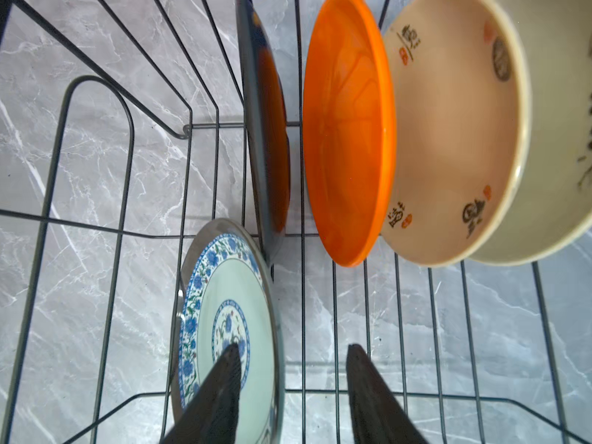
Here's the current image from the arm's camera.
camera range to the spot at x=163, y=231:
0.244m
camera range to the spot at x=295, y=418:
0.214m
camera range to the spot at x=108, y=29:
0.282m
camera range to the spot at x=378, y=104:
0.095m
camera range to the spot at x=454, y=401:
0.212m
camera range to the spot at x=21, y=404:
0.224m
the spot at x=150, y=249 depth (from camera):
0.241m
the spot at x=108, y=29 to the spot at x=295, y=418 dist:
0.428m
